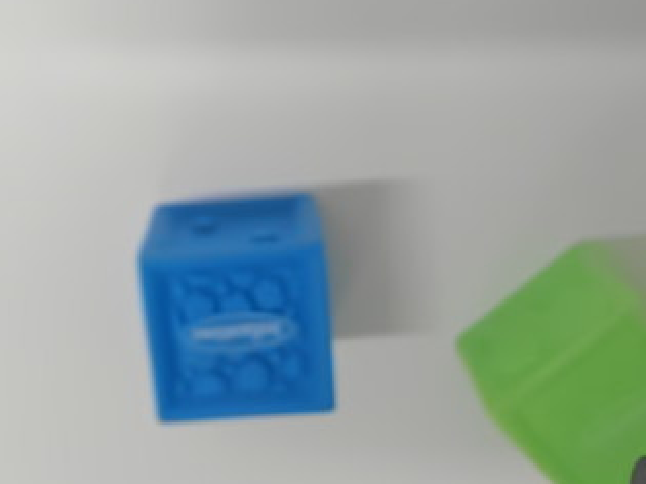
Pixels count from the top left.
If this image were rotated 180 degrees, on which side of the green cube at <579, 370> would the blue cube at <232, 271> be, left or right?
right
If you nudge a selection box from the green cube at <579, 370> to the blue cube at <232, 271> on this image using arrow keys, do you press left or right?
left
